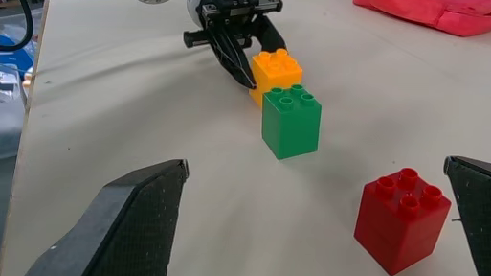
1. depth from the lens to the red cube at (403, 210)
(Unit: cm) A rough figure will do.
18
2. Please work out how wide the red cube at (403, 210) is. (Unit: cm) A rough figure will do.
5
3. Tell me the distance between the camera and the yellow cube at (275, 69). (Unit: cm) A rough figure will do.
29
